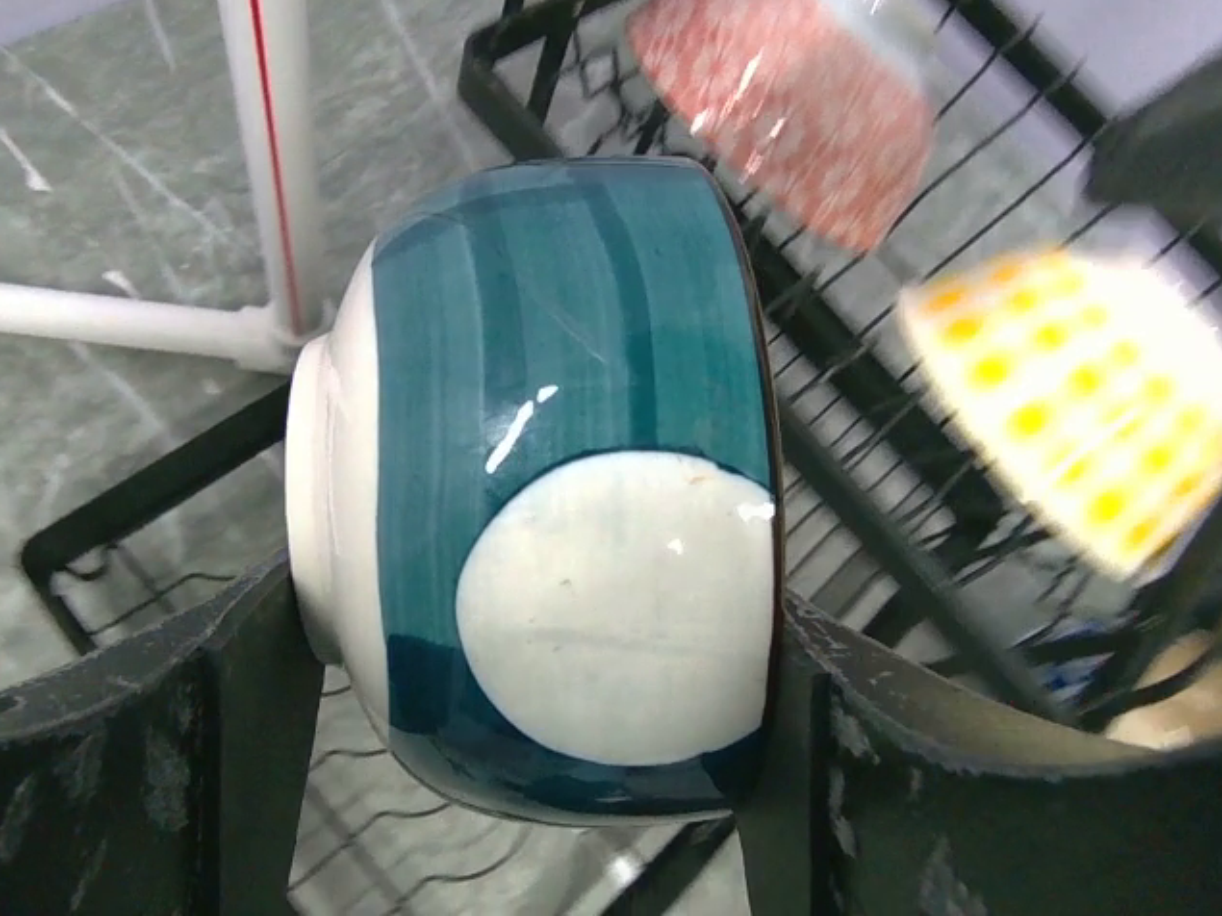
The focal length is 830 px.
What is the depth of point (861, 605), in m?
0.48
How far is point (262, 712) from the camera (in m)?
0.10
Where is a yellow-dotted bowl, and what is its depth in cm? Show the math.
Pixel: (1082, 372)
Opposite edges: (990, 264), (1197, 514)
Apparent size = sqrt((1197 - 990)^2 + (514 - 264)^2) = 325 px
Real size: about 9.1 cm
Distance from the camera = focal length * real size / apparent size = 830 * 9.1 / 325 = 23.2 cm
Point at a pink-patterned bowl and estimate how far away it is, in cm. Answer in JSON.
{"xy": [782, 70], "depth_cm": 23.1}
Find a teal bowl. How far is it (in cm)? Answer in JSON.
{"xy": [532, 449], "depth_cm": 9.4}
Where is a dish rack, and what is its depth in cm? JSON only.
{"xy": [918, 559], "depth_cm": 22.1}
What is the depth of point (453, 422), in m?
0.10
